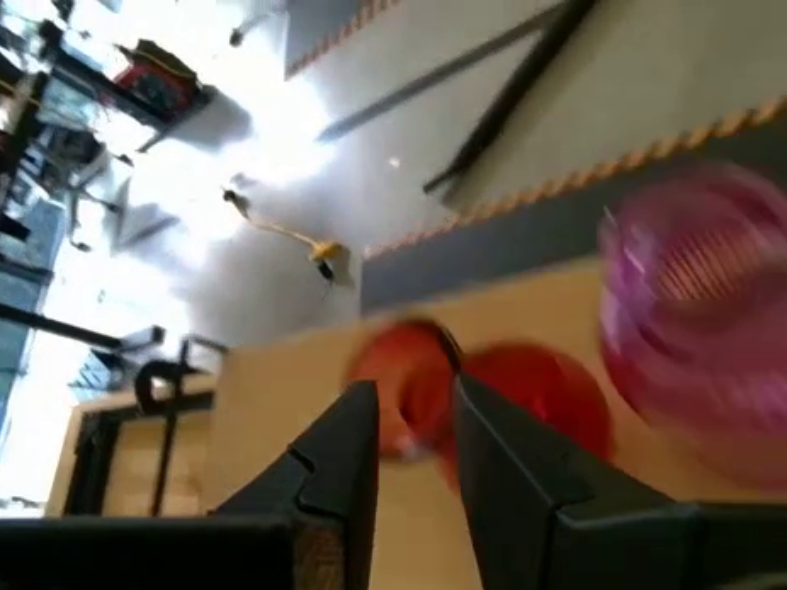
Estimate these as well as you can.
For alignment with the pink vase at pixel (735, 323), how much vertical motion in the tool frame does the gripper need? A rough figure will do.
14 millimeters up.
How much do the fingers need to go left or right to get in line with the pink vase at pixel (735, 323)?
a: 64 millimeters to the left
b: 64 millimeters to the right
b
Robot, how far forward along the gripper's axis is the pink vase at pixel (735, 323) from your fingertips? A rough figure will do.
7 millimeters.
